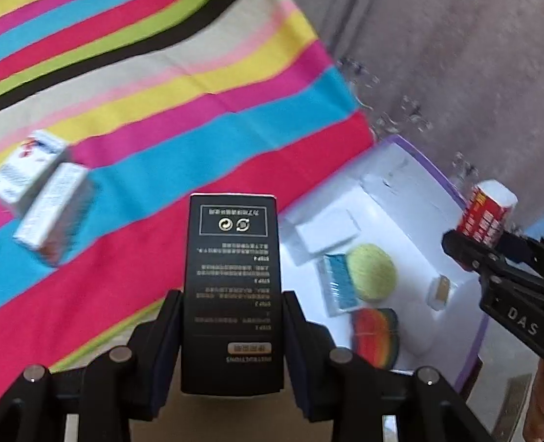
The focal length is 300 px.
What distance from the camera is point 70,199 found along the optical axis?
180 millimetres

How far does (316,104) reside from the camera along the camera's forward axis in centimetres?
36.8

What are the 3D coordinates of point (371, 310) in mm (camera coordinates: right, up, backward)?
(119, -104, -331)

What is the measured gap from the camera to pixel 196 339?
0.099m

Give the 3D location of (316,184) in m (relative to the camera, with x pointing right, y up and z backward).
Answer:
(0.044, 0.035, -0.291)

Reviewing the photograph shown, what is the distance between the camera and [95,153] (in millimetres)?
233

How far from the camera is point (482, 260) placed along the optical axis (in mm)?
155

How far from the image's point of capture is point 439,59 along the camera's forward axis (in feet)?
2.414

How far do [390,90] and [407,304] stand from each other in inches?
32.49

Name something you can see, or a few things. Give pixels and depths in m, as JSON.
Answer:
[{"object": "green round sponge", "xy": [372, 271], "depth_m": 0.372}, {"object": "teal packet", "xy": [340, 278], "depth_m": 0.342}, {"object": "white carton", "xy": [326, 230], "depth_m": 0.351}, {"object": "striped cloth", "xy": [130, 76], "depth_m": 0.306}, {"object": "black box", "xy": [231, 287], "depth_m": 0.110}]

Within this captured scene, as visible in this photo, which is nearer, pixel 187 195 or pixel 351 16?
pixel 187 195

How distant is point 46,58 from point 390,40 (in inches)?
36.43

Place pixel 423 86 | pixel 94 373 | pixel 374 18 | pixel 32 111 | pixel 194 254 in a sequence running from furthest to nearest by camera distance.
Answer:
pixel 423 86 → pixel 374 18 → pixel 32 111 → pixel 194 254 → pixel 94 373

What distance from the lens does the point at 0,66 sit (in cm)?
25.8

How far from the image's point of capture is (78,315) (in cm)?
16.4

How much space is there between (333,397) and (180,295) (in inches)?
2.68

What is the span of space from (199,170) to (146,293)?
11.9 centimetres

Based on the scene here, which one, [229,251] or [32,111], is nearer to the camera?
[229,251]
